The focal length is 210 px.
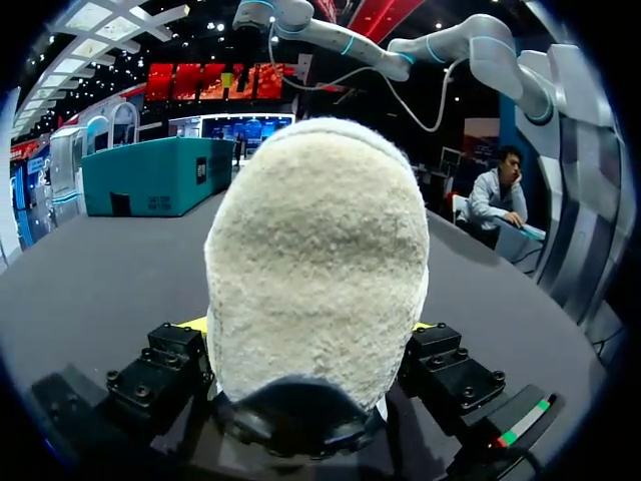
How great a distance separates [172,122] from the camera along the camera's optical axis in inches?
162.60

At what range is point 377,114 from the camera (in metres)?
2.28

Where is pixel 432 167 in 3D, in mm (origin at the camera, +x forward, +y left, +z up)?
(2338, -1536, 937)

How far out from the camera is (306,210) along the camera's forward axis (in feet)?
0.16

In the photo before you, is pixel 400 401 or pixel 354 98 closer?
pixel 400 401

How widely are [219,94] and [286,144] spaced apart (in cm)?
583.4

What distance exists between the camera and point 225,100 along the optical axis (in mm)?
4208

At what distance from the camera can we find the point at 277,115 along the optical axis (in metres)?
4.88

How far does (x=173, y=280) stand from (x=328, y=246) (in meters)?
0.19

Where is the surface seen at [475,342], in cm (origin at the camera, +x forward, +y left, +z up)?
(12.4, -13.6, -8.6)

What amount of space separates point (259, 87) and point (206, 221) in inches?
216.03

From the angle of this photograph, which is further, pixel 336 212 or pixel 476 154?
pixel 476 154

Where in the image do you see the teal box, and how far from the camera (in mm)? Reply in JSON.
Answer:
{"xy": [149, 175], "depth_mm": 276}

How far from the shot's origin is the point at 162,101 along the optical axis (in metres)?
3.49

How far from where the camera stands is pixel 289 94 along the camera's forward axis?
14.411 ft

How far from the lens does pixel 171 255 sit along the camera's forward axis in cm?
20.8

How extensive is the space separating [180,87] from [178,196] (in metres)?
5.82

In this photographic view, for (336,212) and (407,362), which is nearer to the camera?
(336,212)
